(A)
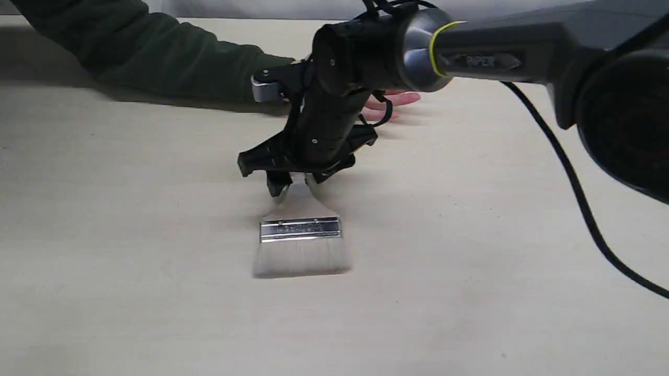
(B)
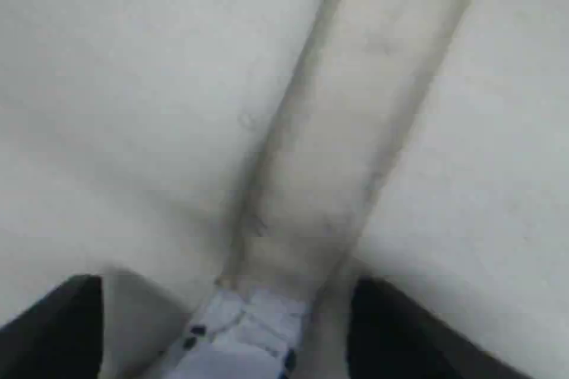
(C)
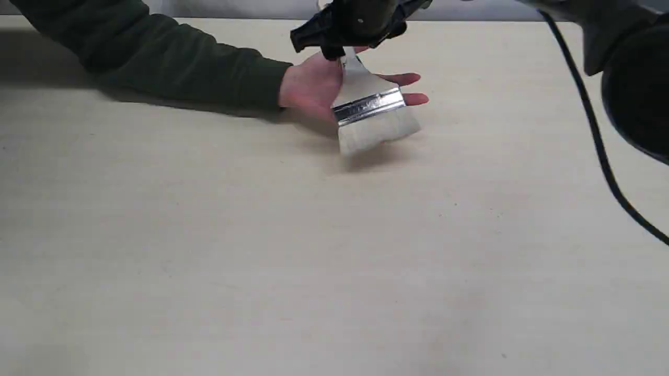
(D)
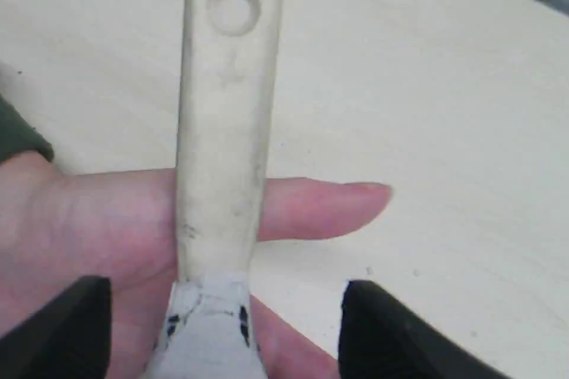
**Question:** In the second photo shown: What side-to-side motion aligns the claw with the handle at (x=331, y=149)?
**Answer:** right by 20mm

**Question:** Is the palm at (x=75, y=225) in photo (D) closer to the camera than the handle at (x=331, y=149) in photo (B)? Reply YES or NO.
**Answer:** NO

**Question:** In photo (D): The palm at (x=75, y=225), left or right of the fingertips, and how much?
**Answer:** left by 40mm

